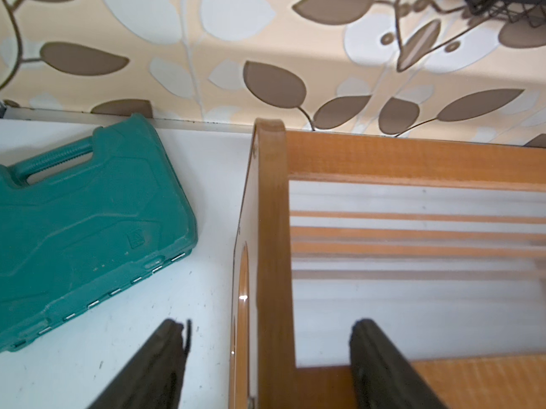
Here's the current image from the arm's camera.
| the dark green case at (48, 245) left/right from fingers | 24.2 centimetres left |
| gripper approach distance the dark green case | 17.9 centimetres |
